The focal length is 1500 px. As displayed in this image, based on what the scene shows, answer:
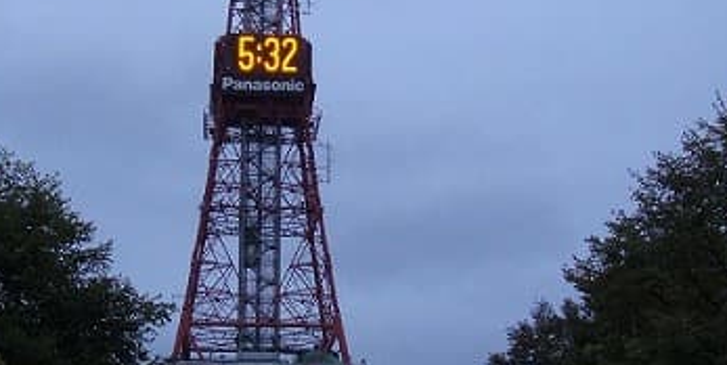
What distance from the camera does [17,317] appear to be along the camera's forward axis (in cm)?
4189

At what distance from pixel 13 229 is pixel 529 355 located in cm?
2364

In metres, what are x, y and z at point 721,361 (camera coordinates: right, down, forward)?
(8.48, 4.25, 35.74)

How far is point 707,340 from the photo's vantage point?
36.1m

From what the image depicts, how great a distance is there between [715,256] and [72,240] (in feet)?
61.2

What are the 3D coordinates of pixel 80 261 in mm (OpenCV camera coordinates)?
(-8543, 2373, 44865)

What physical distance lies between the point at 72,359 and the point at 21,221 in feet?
14.2

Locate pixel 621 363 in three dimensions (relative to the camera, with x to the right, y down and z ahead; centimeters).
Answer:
(667, 469, 3895)

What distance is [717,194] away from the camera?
38059 millimetres

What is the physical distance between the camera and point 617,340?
4122 cm

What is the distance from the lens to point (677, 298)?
3855 cm

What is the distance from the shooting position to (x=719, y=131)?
128 ft

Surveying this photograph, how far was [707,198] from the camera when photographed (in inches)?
1503

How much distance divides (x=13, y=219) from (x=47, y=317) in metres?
3.02

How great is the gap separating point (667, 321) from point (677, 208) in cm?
378

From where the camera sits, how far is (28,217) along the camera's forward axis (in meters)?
43.6

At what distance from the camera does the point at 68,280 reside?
4373 cm

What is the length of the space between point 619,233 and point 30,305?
16803mm
